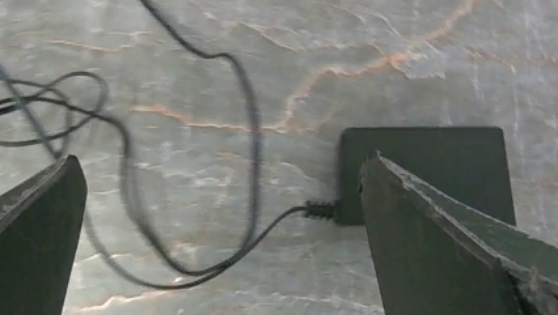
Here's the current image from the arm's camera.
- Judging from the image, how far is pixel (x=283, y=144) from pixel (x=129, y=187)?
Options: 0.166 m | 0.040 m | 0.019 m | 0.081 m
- 0.081 m
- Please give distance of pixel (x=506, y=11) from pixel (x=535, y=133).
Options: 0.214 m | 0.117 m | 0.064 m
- 0.064 m
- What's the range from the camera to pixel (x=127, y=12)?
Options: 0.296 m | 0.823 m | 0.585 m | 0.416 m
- 0.296 m
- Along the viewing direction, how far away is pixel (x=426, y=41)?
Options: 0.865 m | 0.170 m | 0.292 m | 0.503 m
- 0.292 m
